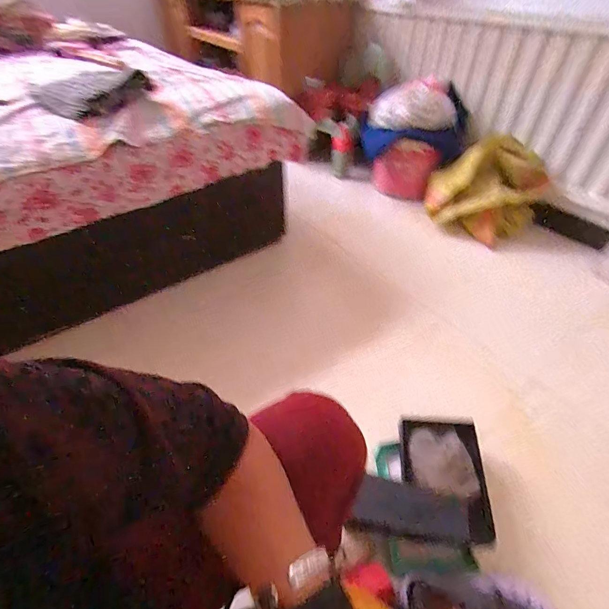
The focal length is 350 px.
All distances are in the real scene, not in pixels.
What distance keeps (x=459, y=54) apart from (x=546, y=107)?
0.44 meters

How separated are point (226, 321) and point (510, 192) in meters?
1.17

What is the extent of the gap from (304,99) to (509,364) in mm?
1393

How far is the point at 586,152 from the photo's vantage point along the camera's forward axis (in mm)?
1321

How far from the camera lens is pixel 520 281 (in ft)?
4.24

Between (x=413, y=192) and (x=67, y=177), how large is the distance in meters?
1.43

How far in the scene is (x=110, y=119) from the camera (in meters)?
0.83

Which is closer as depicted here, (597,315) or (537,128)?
(597,315)

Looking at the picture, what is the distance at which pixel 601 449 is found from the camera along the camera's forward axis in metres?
0.89

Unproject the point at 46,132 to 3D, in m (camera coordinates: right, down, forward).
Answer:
(-0.589, -0.390, 0.796)

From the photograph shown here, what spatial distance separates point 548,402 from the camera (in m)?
0.96

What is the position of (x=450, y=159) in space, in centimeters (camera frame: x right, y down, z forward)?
(71.3, -70.8, 172.4)

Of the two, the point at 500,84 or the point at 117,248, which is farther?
the point at 500,84

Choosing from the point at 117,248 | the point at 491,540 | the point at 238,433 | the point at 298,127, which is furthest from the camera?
the point at 298,127

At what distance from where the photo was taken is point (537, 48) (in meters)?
1.33

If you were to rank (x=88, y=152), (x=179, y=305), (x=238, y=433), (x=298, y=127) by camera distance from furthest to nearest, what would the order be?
1. (x=179, y=305)
2. (x=298, y=127)
3. (x=88, y=152)
4. (x=238, y=433)

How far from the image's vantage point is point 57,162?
2.537 feet

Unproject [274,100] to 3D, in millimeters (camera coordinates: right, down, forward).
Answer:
(-85, -582, 1002)

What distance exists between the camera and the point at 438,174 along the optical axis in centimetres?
148.3

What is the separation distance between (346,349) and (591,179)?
3.618 feet

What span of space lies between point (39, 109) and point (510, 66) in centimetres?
164.5

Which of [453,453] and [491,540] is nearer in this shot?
[491,540]

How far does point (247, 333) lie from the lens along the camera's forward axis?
4.418 ft
